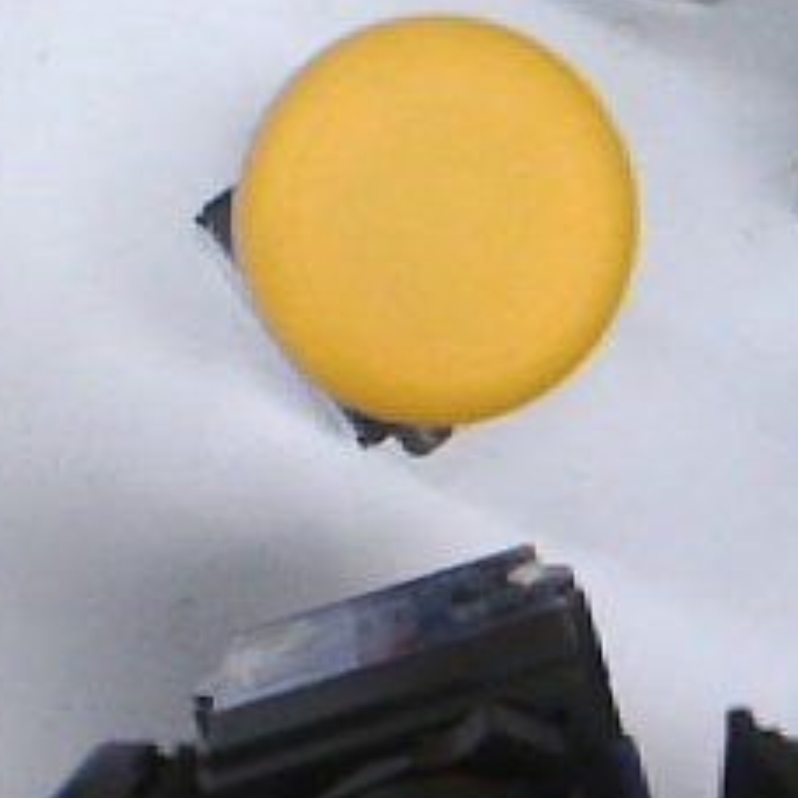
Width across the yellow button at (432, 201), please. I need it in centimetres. approx. 3.8 cm
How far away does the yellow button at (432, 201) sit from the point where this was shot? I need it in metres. approx. 0.160 m
